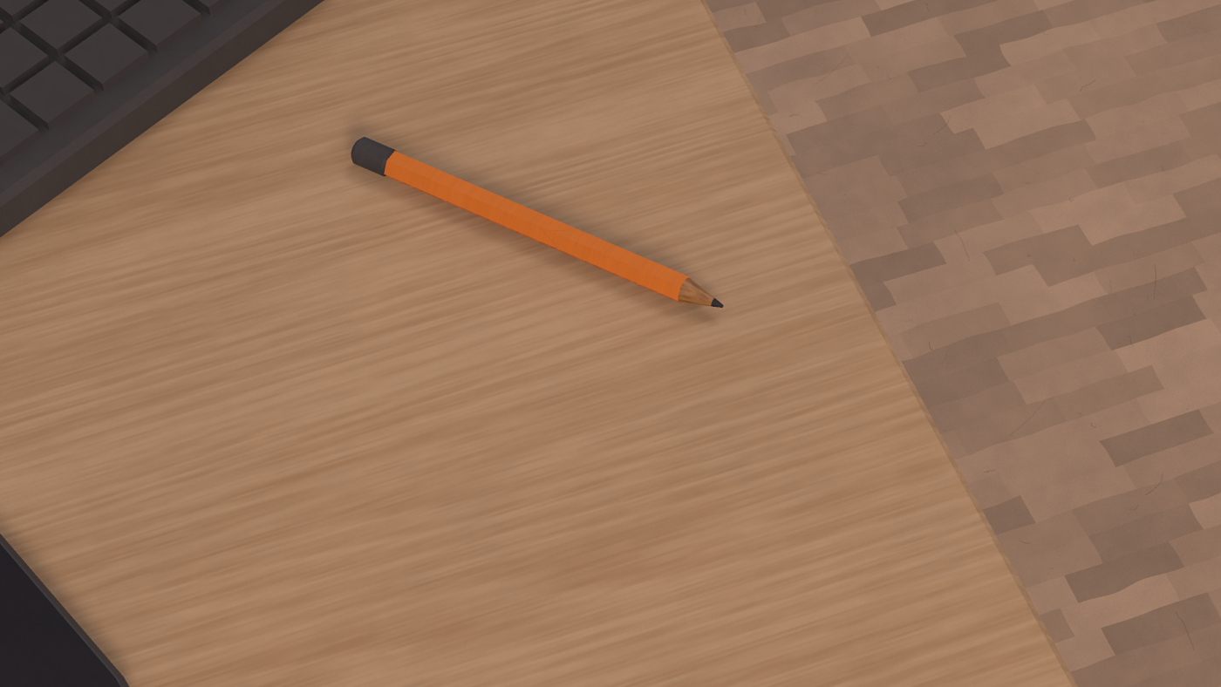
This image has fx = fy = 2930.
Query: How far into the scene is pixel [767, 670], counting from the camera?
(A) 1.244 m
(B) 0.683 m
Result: B
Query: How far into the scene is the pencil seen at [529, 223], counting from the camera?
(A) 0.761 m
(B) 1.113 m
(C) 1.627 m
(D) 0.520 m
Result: A
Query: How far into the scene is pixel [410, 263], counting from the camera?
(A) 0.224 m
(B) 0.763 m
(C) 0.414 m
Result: B
